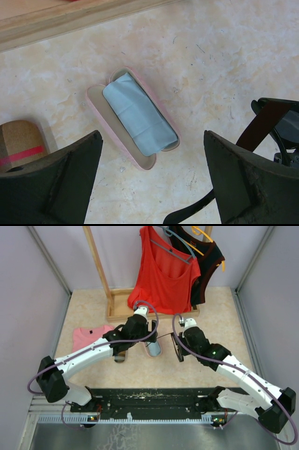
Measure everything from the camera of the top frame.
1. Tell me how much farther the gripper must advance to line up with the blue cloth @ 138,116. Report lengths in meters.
0.113 m
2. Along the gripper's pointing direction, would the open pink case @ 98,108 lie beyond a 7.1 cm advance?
yes
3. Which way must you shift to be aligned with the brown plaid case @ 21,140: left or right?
left
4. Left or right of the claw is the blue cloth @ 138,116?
left
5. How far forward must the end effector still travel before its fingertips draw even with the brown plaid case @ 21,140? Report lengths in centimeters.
5.2 cm
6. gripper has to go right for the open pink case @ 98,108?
no
